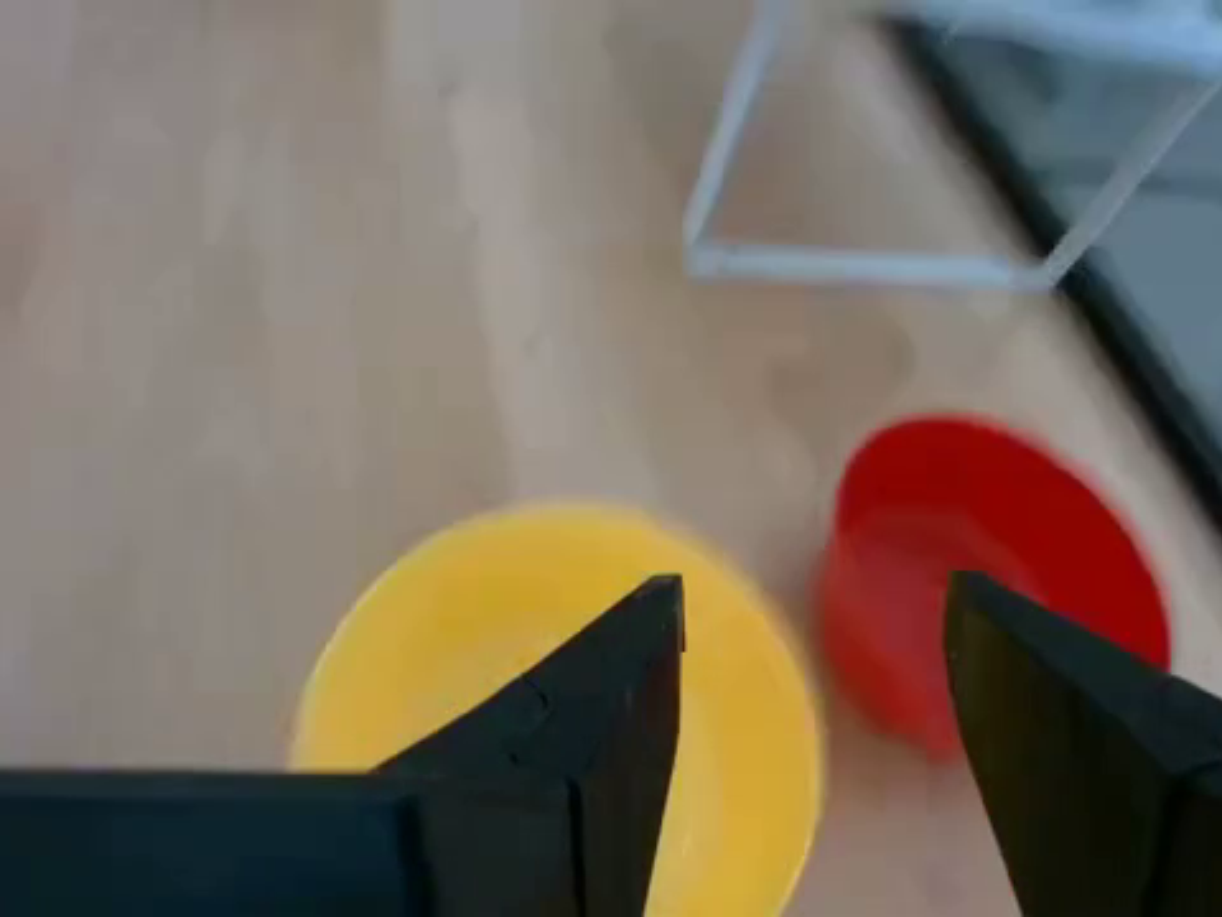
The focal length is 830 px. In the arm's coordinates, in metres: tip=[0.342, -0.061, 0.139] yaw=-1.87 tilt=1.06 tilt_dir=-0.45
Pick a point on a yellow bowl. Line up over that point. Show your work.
Yellow bowl: pixel (505, 584)
Spot straight below the gripper: (619, 860)
Error right in the picture ≈ -0.042 m
Error up in the picture ≈ 0.062 m
Picture right, in the arm's axes = (cos(yaw), sin(yaw)) = (cos(-1.87), sin(-1.87)) = (-0.295, -0.956)
Picture up, in the arm's axes = (-sin(yaw), cos(yaw)) = (0.956, -0.295)
Move = error right × picture right + error up × picture up = -0.042 × (-0.295, -0.956) + 0.062 × (0.956, -0.295) = (0.072, 0.022) m
Goal = tip + move = (0.342, -0.061) + (0.072, 0.022) = (0.414, -0.039) m
Length of the move = √(0.072² + 0.022²) = 0.075 m
Lined up before moving (within 0.02 m)? 0.075 ≥ 0.02, so no
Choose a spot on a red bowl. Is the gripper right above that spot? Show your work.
Red bowl: pixel (958, 500)
Spot straight below the gripper: (619, 860)
Error right in the picture ≈ 0.116 m
Error up in the picture ≈ 0.131 m
Picture right, in the arm's axes = (cos(yaw), sin(yaw)) = (cos(-1.87), sin(-1.87)) = (-0.295, -0.956)
Picture up, in the arm's axes = (-sin(yaw), cos(yaw)) = (0.956, -0.295)
Move = error right × picture right + error up × picture up = 0.116 × (-0.295, -0.956) + 0.131 × (0.956, -0.295) = (0.091, -0.150) m
Goal = tip + move = (0.342, -0.061) + (0.091, -0.150) = (0.433, -0.211) m
Length of the move = √(0.091² + (-0.150)²) = 0.175 m
Lined up (within 0.02 m)? 0.175 ≥ 0.02, so no
